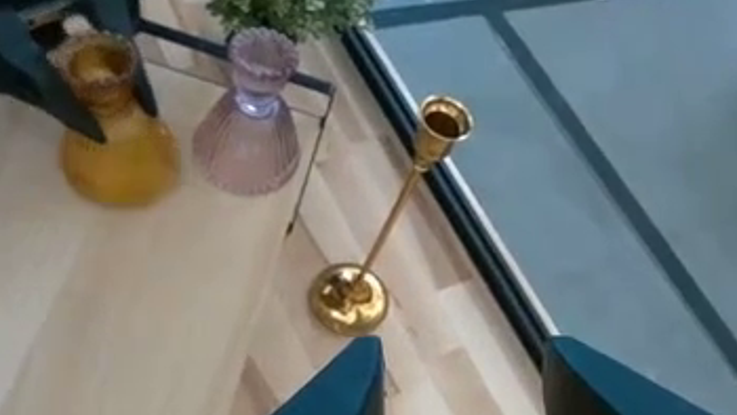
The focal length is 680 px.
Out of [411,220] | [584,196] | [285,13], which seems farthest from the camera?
[584,196]

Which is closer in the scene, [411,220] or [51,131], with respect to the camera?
[51,131]

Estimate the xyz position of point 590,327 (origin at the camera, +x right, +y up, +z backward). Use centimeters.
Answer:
(56.3, -30.4, -169.0)

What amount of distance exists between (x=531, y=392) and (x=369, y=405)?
53.5 centimetres

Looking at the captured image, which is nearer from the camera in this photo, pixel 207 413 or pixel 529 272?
pixel 207 413

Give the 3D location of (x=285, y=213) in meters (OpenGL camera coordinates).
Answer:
(-0.052, -0.005, -0.446)

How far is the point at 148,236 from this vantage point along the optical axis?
41.3 centimetres

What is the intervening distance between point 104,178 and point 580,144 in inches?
72.05

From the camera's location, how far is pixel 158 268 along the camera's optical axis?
40.3 centimetres

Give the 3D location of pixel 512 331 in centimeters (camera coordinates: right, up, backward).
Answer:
(13.1, -11.2, -60.8)

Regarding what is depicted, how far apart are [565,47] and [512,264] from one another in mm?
1817

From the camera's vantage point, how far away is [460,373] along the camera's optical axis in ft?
1.883

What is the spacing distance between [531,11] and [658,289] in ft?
3.450

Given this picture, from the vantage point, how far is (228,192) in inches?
17.46

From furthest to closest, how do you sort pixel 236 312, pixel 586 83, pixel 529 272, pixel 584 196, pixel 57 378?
pixel 586 83 → pixel 584 196 → pixel 529 272 → pixel 236 312 → pixel 57 378

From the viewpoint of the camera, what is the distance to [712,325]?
1.785 m

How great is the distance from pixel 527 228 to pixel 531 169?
0.208 m

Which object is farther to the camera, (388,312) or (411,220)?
(411,220)

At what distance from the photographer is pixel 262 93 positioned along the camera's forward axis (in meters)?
0.407

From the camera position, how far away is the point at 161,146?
1.351 feet

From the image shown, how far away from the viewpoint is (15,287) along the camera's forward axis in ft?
1.237

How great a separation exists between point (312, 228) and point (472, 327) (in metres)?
0.167

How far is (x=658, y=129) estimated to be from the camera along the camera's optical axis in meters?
2.173
